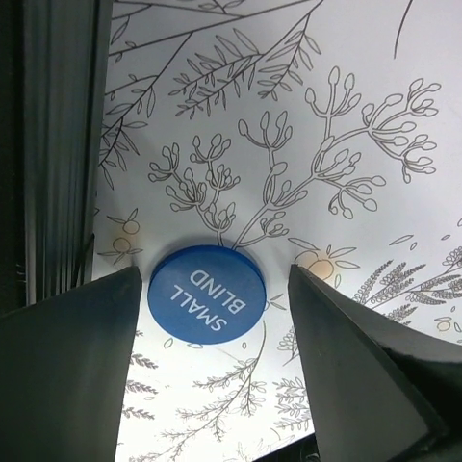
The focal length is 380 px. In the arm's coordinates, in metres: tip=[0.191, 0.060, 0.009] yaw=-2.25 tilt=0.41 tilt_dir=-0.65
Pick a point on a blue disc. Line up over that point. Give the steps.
Blue disc: pixel (206, 293)
Where the gripper would land: (213, 276)
Offset right in the image ≈ -0.003 m
Offset up in the image ≈ -0.006 m
Image right, in the arm's axes = (cos(yaw), sin(yaw)) = (cos(-2.25), sin(-2.25)) = (-0.628, -0.778)
Image up, in the arm's axes = (-sin(yaw), cos(yaw)) = (0.778, -0.628)
Move = offset right * image right + offset up * image up = -0.003 * (-0.628, -0.778) + (-0.006) * (0.778, -0.628) = (-0.003, 0.006) m
Target = tip + move = (0.191, 0.060) + (-0.003, 0.006) = (0.188, 0.066) m
Length of the move = sqrt((-0.003)^2 + 0.006^2) = 0.007 m
Lined up before the move (within 0.02 m)? 0.007 < 0.02, so yes
